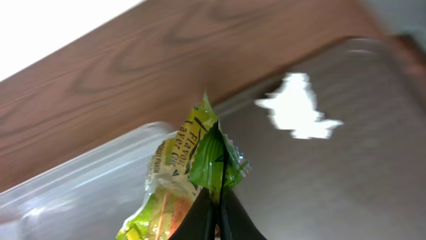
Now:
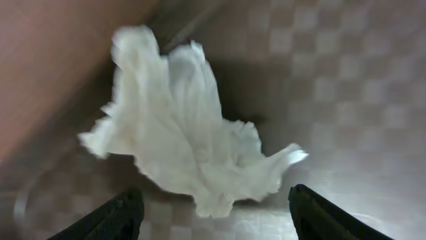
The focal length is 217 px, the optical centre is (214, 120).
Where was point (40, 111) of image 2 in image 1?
[231, 91]
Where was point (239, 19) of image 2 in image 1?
[318, 78]
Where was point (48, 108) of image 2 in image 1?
[235, 91]
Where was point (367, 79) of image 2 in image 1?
[362, 109]
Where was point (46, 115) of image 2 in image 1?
[233, 93]
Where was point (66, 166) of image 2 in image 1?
[236, 114]
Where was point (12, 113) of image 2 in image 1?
[219, 90]
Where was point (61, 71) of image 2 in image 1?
[243, 79]
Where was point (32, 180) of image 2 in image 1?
[221, 116]
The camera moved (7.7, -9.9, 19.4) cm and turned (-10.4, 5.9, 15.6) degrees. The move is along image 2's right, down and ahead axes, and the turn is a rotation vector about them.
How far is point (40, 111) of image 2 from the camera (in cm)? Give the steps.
In image 1: (231, 91)
Lens distortion: small
With the camera's turn undone = (231, 91) rotated by (10.4, -5.9, -15.6) degrees = (195, 49)
Parallax in x = 195 - 40 = 155 px
Pixels from centre = 195 - 214 = -19 px
Depth = (focal length × move right - pixels from centre × move ahead) / parallax = (217 × 7.7 - (-19) × 19.4) / 155 = (1670.9 - (-368.6)) / 155 = 2039.5 / 155 = 13.2 cm
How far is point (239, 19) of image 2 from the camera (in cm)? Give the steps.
In image 1: (318, 78)
Lens distortion: small
With the camera's turn undone = (318, 78) rotated by (10.4, -5.9, -15.6) degrees = (277, 14)
Parallax in x = 277 - 239 = 38 px
Pixels from centre = 277 - 214 = 63 px
Depth = (focal length × move right - pixels from centre × move ahead) / parallax = (217 × 7.7 - 63 × 19.4) / 38 = (1670.9 - 1222.2) / 38 = 448.7 / 38 = 11.8 cm
